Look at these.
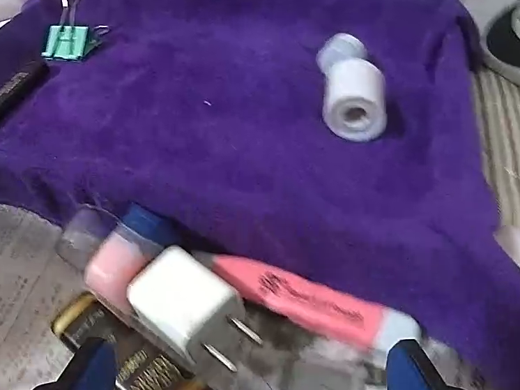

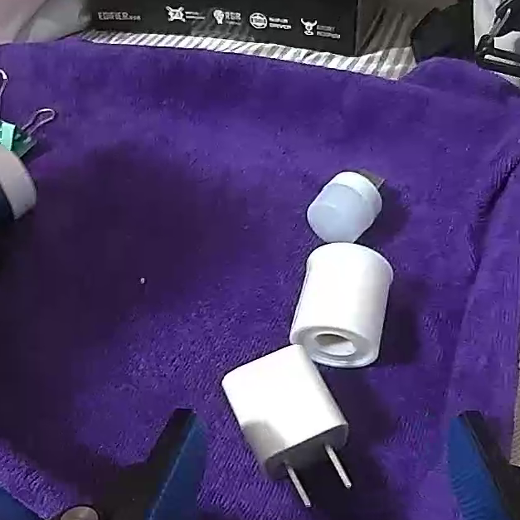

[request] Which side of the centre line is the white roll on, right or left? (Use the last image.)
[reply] right
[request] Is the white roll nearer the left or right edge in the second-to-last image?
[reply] right
